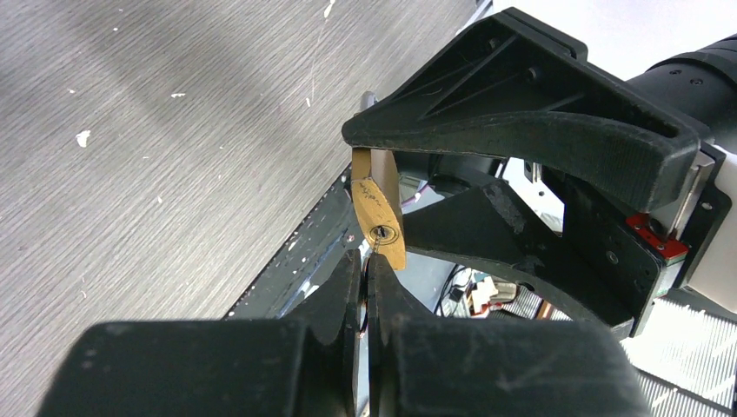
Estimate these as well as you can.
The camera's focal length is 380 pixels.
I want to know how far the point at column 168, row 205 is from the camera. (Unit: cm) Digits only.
27.9
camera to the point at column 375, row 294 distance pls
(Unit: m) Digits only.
0.095
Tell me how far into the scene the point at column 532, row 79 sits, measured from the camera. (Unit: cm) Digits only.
13.3
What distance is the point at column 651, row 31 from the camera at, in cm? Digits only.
50.1
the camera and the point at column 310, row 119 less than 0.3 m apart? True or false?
False
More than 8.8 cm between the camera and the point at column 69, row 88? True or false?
True
